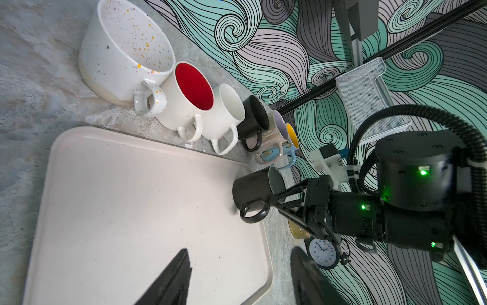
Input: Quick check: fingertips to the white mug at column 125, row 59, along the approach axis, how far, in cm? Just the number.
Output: 15.1
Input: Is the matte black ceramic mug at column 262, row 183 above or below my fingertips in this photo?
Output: above
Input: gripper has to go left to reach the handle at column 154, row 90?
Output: yes
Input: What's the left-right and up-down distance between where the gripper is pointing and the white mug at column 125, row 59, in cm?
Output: left by 12.2; up by 9.3
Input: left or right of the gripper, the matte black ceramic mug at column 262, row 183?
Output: right
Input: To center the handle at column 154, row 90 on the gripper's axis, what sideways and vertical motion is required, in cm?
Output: left by 10.0; up by 6.2
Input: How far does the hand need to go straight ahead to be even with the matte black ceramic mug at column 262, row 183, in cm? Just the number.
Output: 22.7
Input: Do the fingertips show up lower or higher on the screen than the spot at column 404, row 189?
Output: lower
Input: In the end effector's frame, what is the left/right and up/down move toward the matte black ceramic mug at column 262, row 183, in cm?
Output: right by 5.0; down by 11.4
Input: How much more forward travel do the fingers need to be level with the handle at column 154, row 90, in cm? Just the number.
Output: 15.7
